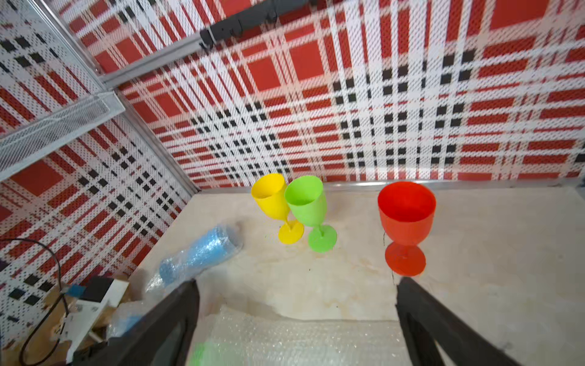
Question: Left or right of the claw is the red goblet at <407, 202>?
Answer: right

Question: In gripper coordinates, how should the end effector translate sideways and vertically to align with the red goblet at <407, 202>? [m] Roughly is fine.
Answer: 0.19 right, 0.10 down

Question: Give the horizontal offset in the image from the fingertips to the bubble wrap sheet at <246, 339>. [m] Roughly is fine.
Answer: 0.10 left

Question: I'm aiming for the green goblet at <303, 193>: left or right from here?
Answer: right

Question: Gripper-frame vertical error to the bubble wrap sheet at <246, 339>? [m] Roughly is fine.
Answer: 0.36 down

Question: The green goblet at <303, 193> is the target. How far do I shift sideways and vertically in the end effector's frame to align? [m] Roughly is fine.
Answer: 0.02 right, 0.14 down

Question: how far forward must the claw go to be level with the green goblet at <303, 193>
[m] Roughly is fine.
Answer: 0.34

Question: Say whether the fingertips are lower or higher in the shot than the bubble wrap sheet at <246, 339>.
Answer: higher

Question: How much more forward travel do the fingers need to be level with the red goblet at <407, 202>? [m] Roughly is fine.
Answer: 0.24

